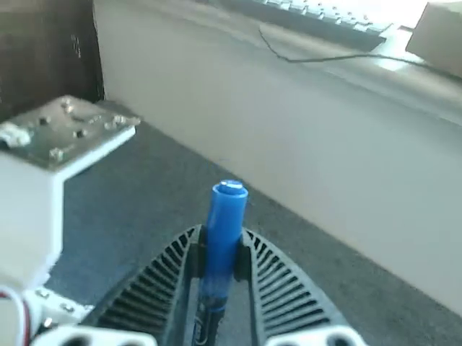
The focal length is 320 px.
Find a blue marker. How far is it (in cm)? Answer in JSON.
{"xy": [224, 228], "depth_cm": 11.8}
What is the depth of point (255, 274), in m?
0.101
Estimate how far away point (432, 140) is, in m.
0.348
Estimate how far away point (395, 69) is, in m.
0.313
